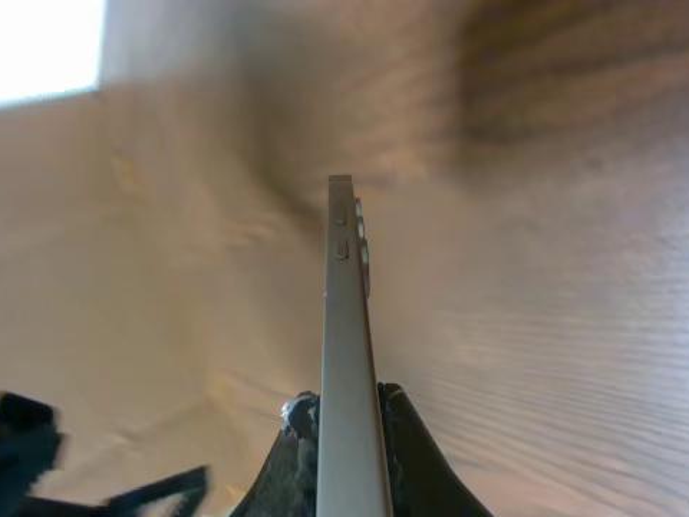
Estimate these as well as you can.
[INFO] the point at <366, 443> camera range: 6.8 cm
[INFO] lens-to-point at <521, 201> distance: 19.6 cm
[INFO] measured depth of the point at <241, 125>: 38.1 cm
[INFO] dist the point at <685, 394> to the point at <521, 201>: 9.3 cm
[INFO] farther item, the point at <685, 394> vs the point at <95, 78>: The point at <95, 78>
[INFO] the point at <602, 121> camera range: 15.8 cm
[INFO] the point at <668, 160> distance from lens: 14.7 cm
